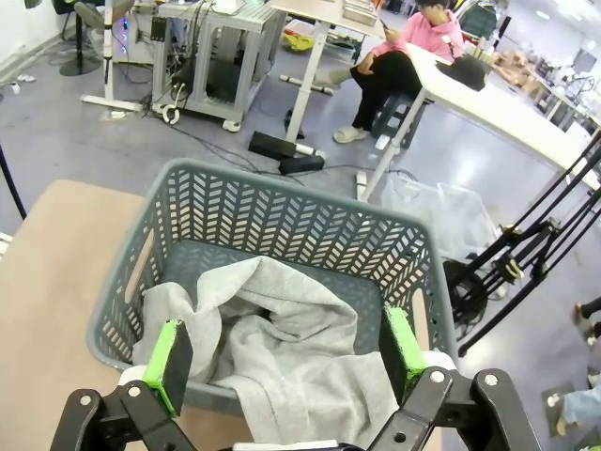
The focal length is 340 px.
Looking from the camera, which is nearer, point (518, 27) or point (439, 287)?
point (439, 287)

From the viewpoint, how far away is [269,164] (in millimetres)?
1899

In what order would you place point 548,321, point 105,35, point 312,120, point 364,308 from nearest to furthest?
point 364,308, point 105,35, point 548,321, point 312,120

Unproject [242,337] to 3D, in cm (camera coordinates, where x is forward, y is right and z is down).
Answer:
(31.2, -5.4, 9.8)

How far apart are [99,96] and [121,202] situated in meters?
2.05

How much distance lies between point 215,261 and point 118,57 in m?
2.59

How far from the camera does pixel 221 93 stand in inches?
76.95

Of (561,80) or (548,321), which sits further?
(561,80)

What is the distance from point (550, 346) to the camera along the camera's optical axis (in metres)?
1.62

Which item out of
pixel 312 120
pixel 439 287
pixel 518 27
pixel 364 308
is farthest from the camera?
pixel 518 27

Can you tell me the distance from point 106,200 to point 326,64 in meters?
2.96

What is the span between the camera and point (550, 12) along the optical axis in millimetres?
3903

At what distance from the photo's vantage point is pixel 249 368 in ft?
0.81

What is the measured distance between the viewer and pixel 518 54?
15.724ft

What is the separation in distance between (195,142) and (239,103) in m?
0.34

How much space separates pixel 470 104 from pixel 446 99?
13.4cm

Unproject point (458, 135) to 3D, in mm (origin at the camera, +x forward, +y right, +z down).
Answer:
(2990, 1554, -970)

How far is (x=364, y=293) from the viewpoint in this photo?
44.3cm

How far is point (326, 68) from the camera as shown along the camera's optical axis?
285.0 centimetres

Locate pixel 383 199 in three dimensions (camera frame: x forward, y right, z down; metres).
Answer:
(1.893, 0.477, -0.202)

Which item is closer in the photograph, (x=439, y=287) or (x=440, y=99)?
(x=439, y=287)

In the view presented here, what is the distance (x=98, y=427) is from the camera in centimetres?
7.9

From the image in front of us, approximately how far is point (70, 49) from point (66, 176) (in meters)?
1.87
